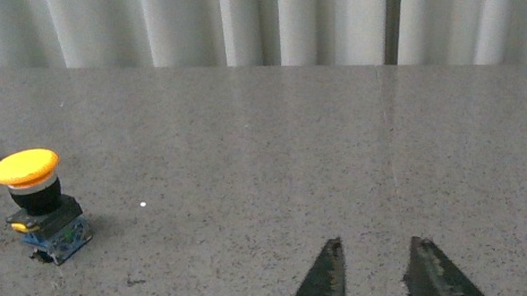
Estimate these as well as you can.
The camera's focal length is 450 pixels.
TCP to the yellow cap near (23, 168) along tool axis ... 0.172 meters
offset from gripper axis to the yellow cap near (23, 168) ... Left by 0.207 meters / down by 0.088 meters
